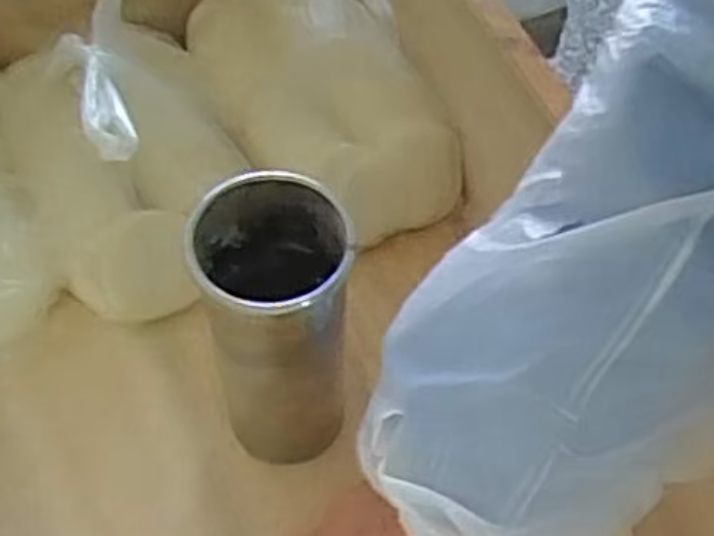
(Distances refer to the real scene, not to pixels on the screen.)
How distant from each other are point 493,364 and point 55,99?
0.351m

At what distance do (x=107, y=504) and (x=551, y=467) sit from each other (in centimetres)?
25.1

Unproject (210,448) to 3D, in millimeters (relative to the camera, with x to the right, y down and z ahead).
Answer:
(-77, 94, 478)

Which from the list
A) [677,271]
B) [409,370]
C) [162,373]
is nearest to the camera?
[677,271]

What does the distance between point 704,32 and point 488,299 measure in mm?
106

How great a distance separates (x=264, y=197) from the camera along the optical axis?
39.4 cm

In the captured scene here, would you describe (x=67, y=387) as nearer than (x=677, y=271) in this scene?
No

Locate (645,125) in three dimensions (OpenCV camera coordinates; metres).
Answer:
(0.089, -0.043, 0.298)

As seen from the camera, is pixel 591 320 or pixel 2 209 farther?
pixel 2 209

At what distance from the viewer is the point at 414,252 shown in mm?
566

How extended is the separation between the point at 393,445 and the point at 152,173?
0.251 meters

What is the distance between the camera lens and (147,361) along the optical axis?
0.510 metres

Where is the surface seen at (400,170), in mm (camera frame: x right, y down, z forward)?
(25, -56, 554)

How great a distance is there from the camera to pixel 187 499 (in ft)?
1.521

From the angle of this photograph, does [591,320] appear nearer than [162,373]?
Yes

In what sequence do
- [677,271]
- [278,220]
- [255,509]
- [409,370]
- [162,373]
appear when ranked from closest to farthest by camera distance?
[677,271] → [409,370] → [278,220] → [255,509] → [162,373]

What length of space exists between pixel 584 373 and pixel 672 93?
0.090 m

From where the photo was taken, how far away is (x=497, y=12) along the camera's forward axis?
50.8cm

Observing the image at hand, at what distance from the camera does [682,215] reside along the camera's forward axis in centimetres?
29.5

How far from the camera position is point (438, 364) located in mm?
336

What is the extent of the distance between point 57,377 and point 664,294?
1.103 ft

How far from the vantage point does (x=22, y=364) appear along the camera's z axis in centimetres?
50.4

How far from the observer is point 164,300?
20.34 inches
